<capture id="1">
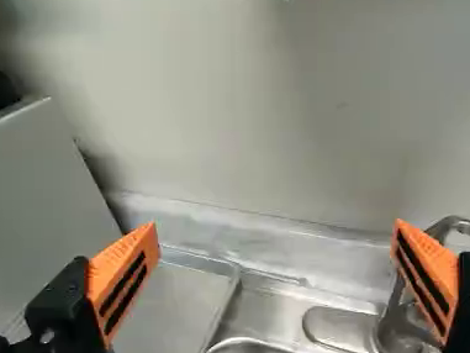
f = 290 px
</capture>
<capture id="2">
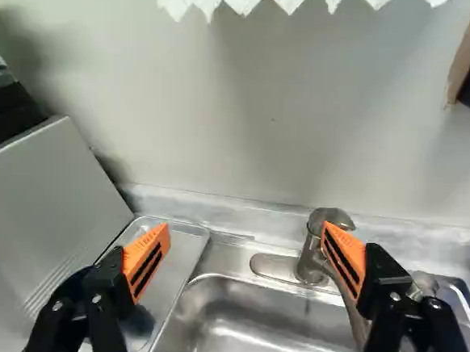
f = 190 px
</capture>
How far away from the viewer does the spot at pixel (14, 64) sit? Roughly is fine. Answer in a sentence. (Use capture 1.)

It's about 0.52 m away.

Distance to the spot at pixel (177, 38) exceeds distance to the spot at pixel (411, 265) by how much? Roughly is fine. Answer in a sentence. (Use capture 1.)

Depth difference is 0.23 m.

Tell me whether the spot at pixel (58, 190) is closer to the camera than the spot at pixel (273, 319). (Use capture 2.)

Yep

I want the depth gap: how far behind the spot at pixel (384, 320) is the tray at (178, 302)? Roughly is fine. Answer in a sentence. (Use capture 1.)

Depth difference is 0.14 m.

